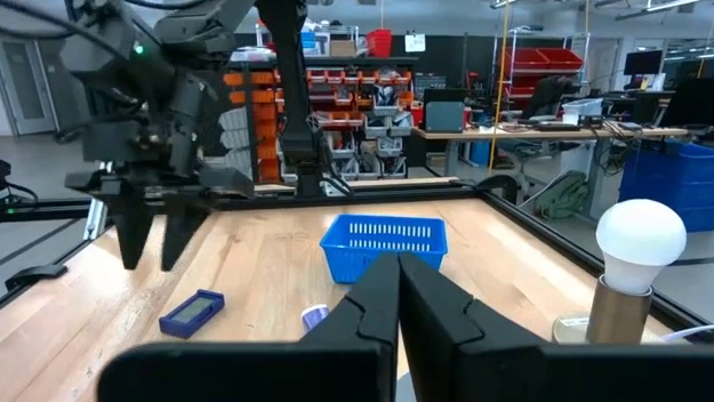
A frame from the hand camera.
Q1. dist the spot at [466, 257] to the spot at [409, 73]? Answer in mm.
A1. The spot at [409, 73] lies at a distance from the spot at [466, 257] of about 1927 mm.

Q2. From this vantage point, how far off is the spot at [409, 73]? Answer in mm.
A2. The range from the camera to the spot at [409, 73] is 2244 mm.

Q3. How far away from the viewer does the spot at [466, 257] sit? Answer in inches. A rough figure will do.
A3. Relative to the camera, the spot at [466, 257] sits at a depth of 21 in.

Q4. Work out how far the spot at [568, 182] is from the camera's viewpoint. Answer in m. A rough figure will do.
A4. Along the camera's viewing axis, the spot at [568, 182] is 2.69 m out.

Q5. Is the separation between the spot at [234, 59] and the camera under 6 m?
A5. Yes

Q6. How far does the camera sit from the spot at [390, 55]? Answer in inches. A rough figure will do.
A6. The range from the camera to the spot at [390, 55] is 86 in.

